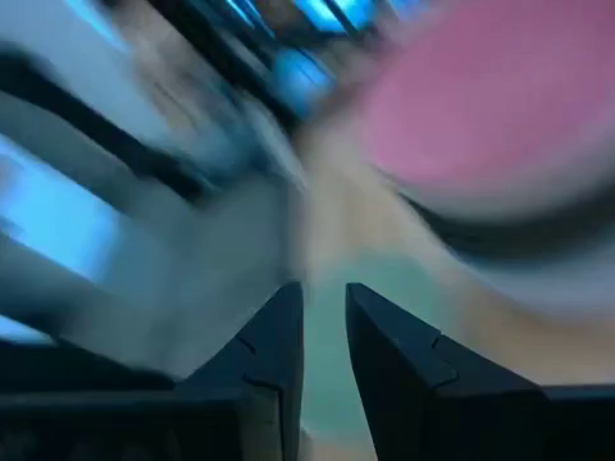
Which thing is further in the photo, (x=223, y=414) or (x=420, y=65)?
(x=420, y=65)

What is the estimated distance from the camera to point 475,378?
0.205ft

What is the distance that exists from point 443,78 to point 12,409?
0.736ft

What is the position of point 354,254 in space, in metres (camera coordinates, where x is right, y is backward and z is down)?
(0.050, -0.447, 0.025)

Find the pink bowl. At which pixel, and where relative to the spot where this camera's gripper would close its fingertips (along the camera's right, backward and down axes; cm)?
(515,95), offset (8.6, -7.7, -7.8)

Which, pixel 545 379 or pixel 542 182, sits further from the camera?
pixel 545 379

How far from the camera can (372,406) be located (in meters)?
0.087

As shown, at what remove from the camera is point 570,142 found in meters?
0.172

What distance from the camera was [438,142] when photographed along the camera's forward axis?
0.200 m

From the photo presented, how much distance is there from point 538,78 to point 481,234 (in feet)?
0.251

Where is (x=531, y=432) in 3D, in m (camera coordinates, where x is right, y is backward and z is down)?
(0.022, -0.041, 0.020)

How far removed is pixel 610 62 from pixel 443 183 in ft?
0.257

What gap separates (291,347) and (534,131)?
0.158 metres

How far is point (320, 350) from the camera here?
0.369m

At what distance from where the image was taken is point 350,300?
0.334 feet

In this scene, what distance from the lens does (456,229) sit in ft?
0.719

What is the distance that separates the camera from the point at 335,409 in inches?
12.88

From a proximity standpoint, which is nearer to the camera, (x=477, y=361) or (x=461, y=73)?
(x=477, y=361)
